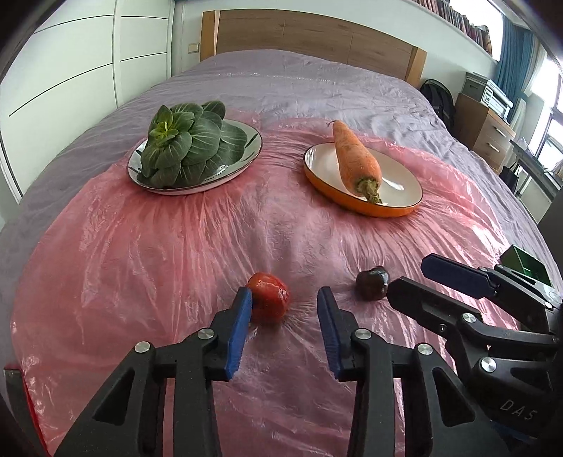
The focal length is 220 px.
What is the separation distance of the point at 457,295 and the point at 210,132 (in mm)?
304

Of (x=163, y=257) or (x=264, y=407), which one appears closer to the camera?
(x=264, y=407)

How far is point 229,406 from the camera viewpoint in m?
0.098

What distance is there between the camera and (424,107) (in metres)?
0.859

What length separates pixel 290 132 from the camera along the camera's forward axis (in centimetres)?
32.1

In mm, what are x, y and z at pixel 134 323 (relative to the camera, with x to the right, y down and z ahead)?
(-102, 59, 115)

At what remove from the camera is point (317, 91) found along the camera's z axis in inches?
23.58

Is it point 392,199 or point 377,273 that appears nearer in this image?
point 377,273

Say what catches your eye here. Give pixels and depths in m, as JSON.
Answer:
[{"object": "orange plate", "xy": [397, 208], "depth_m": 0.211}, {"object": "carrot", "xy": [355, 158], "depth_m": 0.226}, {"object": "greens", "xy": [186, 148], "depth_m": 0.183}, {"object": "pink plastic sheet", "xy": [158, 246], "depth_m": 0.159}, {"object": "tomato", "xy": [268, 298], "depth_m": 0.129}, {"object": "patterned plate", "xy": [252, 154], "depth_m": 0.250}]

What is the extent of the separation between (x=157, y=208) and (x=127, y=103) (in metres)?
0.578

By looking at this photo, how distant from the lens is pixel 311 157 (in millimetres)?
276

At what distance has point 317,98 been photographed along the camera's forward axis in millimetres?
523

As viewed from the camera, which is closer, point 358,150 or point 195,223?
point 195,223

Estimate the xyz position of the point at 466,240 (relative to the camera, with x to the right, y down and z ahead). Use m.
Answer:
(0.236, 0.004, 0.203)

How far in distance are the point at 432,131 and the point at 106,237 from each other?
99.1cm

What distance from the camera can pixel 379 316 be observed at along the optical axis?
14.7 centimetres

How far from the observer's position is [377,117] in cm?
51.3

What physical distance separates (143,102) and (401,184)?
2.177 feet
